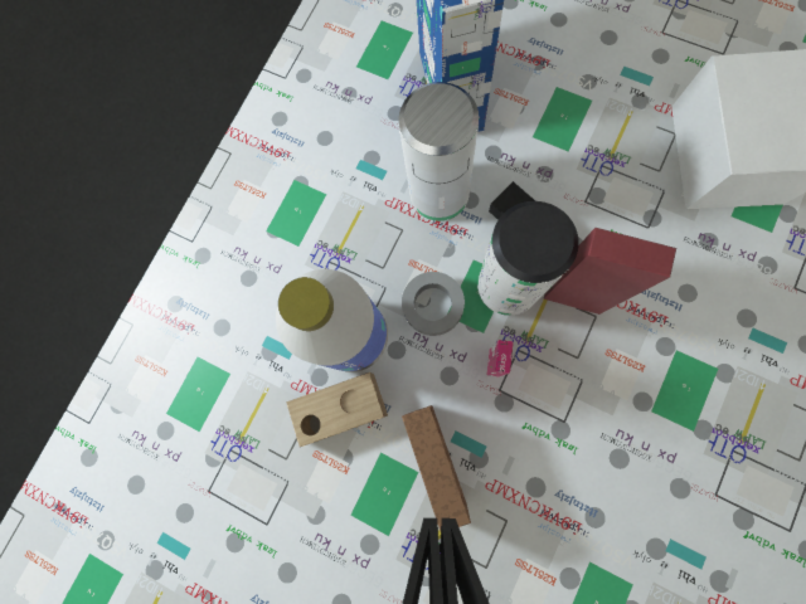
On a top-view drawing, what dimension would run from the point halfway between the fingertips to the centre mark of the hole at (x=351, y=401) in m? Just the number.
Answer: 0.077
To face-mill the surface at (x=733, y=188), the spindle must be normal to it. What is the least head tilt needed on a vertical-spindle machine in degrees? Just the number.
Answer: 90
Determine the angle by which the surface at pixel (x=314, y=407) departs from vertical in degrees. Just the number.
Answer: 90
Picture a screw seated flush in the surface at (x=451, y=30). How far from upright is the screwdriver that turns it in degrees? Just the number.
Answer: 90
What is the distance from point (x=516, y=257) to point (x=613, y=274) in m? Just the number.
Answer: 0.067
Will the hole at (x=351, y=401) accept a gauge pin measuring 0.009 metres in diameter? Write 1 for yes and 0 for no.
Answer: 1
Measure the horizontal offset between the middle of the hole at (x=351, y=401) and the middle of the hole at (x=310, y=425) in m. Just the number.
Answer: 0.038
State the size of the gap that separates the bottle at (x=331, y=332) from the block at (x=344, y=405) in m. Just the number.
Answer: 0.006
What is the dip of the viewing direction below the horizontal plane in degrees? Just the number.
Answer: 78
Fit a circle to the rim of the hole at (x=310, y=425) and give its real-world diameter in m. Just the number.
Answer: 0.017
